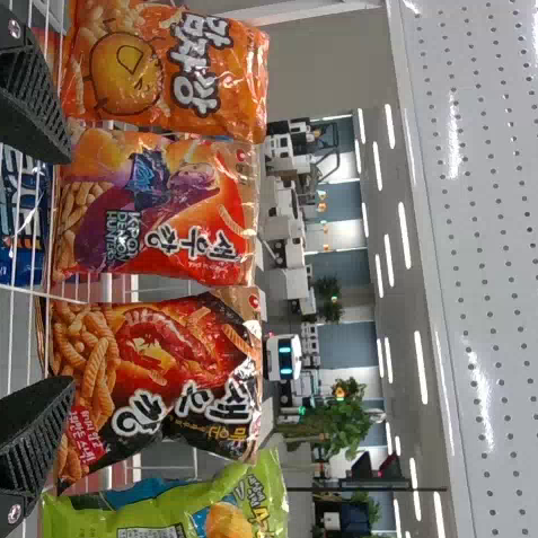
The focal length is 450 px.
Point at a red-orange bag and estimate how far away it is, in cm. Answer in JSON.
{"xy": [150, 64], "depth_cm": 45.4}
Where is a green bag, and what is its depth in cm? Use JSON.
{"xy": [240, 506], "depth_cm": 41.3}
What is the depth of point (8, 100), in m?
0.124
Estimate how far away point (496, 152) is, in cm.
44.8
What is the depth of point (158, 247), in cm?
41.5
